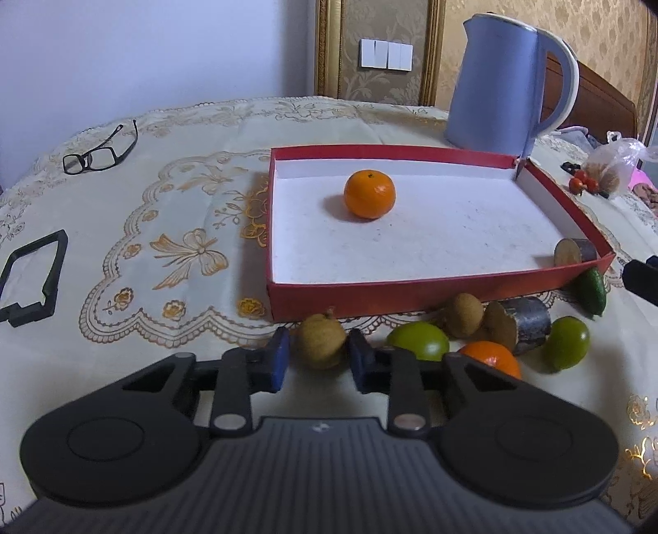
- what depth is the small brown fruit at (321, 341) at
- approx. 136 mm
- how far away is point (453, 83) from the camera in this shot
- approx. 887 mm
- distance camera point (262, 185)
- approx. 303 mm
- Depth reading at point (435, 346)?
- approx. 140 mm
- Of point (351, 58) and point (406, 182), which one is farther from the camera?
- point (351, 58)
- Tell me the distance between the camera and point (400, 364).
- approx. 91 mm
- Estimate depth: point (506, 120).
- approx. 355 mm
